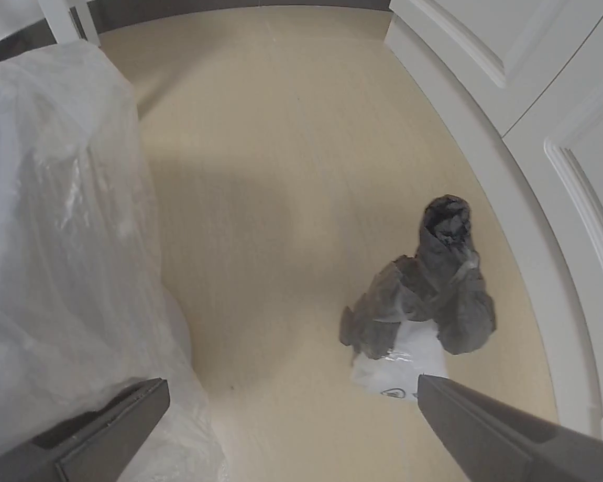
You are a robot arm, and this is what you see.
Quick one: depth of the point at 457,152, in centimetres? Approximately 42.6 centimetres
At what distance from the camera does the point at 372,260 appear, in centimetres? Approximately 32.6 centimetres
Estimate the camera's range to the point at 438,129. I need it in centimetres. Approximately 44.4 centimetres
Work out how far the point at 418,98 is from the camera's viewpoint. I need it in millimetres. Approximately 474 millimetres
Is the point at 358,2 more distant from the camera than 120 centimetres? No
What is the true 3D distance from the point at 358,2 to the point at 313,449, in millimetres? Approximately 976 millimetres
